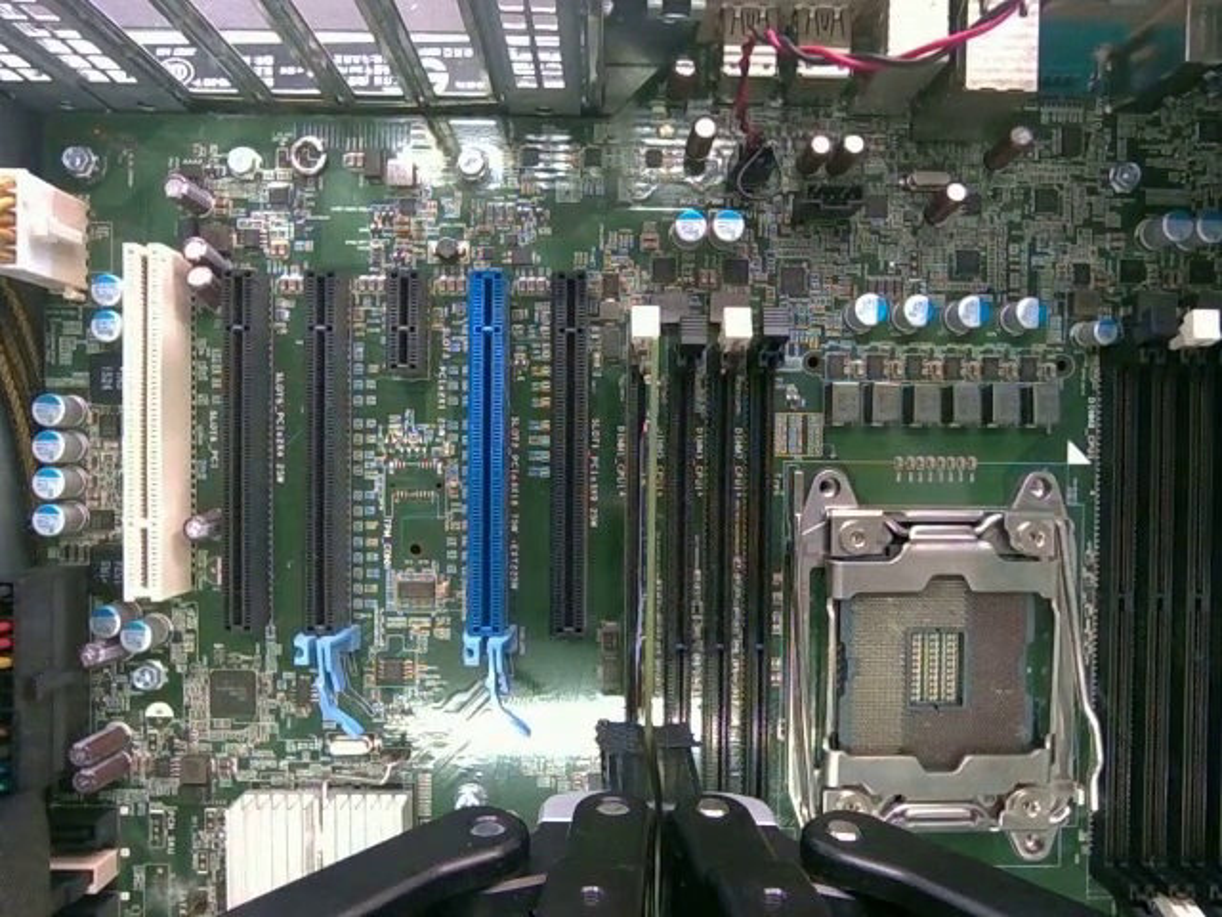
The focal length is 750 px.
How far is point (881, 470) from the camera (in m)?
0.196
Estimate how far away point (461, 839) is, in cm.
8.8
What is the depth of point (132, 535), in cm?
17.9
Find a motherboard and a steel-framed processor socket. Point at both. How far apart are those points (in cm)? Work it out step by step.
Motherboard: at (421, 459), depth: about 19.4 cm
Steel-framed processor socket: at (936, 648), depth: about 19.4 cm
Difference across the image: about 14.2 cm
Depth difference = 19.4 - 19.4 = 0.0 cm
Straight-line distance = sqrt(difference across the image^2 + depth difference^2) = sqrt(14.2^2 + 0.0^2) = 14.2 cm
